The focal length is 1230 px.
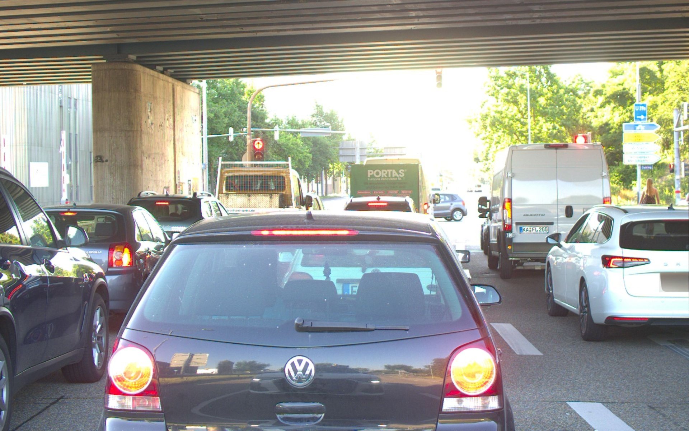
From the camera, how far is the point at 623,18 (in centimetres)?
2582

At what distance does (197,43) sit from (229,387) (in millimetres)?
26807

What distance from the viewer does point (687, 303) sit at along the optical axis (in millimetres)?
12104

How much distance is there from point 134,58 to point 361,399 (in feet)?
89.5

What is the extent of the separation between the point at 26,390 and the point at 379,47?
23.2m

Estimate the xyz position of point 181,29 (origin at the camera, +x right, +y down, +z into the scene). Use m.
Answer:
(-3.50, -3.92, 26.73)

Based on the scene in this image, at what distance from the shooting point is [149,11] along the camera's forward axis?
2368 centimetres

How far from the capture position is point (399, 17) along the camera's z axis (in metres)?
25.4

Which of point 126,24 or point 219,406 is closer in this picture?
point 219,406

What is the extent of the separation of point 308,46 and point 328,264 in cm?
2580

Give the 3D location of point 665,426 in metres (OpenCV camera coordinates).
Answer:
(2.22, 1.47, 8.45)

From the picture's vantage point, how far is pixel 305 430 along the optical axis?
4.41 meters

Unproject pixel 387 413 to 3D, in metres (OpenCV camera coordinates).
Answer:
(0.16, 0.71, 4.38)

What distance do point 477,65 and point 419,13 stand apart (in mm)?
11549

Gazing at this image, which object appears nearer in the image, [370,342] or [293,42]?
[370,342]

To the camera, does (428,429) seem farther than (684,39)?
No

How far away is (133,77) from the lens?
3023 centimetres

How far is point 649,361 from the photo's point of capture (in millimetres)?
11824

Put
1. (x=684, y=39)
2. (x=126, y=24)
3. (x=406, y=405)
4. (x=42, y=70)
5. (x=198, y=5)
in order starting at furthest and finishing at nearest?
(x=42, y=70), (x=684, y=39), (x=126, y=24), (x=198, y=5), (x=406, y=405)

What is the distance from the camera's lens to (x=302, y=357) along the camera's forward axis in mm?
4411

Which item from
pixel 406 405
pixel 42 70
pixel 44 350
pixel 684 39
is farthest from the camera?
pixel 42 70

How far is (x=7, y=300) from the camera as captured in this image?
719cm

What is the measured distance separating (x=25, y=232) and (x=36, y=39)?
2026cm
